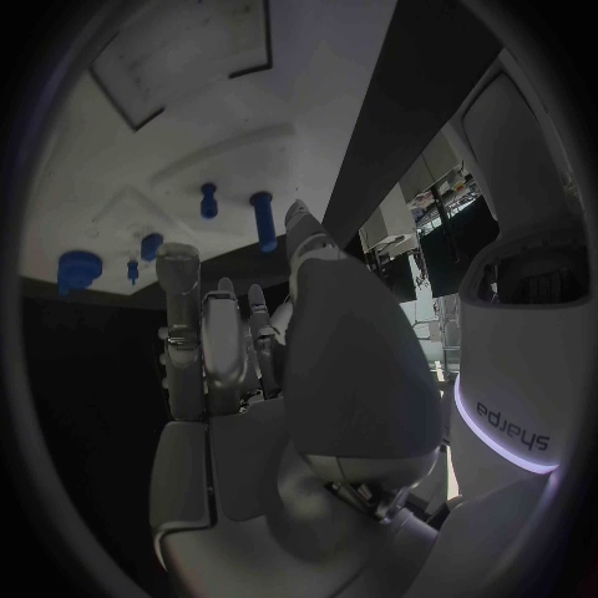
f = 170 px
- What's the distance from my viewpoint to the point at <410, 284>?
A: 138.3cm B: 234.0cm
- A: 138.3cm
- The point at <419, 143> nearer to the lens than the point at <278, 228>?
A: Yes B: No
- A: Yes
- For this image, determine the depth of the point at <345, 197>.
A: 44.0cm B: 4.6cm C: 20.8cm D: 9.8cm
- C: 20.8cm
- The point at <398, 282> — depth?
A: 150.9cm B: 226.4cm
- A: 150.9cm
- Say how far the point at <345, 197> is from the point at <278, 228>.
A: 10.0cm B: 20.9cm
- A: 10.0cm
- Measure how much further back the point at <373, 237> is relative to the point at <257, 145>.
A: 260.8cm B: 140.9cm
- B: 140.9cm
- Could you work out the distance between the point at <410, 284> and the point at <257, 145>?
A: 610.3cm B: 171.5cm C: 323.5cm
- B: 171.5cm
